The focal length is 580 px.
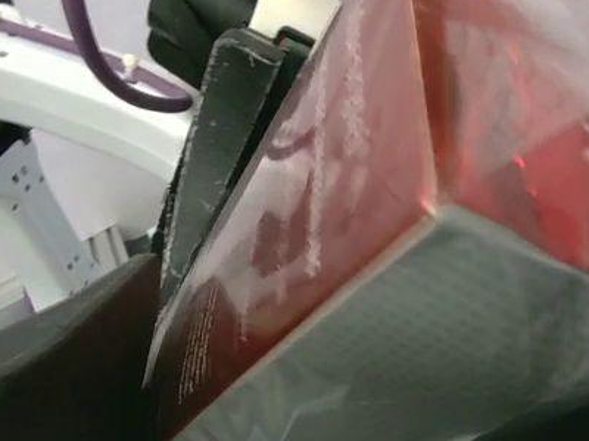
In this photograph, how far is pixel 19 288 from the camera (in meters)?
0.860

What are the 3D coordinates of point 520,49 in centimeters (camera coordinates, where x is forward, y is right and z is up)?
(6.3, 2.5, 1.9)

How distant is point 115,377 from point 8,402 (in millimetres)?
42

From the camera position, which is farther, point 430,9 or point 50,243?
point 50,243

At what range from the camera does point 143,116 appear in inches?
12.82

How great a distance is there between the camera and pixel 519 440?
0.092 meters

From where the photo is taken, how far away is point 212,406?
89 millimetres

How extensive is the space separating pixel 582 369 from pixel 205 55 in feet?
0.785

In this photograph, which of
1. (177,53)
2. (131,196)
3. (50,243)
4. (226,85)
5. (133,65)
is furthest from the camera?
(131,196)

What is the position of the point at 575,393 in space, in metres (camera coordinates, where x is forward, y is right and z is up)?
(0.067, 0.033, -0.020)

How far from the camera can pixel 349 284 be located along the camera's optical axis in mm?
55

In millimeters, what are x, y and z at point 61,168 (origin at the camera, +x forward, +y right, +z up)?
(835, -339, 77)

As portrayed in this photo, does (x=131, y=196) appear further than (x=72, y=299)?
Yes

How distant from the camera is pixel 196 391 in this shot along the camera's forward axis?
0.098 meters

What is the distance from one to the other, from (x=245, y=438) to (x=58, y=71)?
0.303 meters

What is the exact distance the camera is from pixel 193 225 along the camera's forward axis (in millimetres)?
188

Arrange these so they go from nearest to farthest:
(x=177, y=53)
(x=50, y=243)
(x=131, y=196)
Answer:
1. (x=177, y=53)
2. (x=50, y=243)
3. (x=131, y=196)

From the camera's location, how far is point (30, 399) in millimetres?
82

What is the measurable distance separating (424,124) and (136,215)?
91.4 centimetres

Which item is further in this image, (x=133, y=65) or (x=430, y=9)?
(x=133, y=65)

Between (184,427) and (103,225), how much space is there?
86.1cm

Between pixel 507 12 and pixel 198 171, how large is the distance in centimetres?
13.3

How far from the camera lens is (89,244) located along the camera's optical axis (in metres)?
0.900
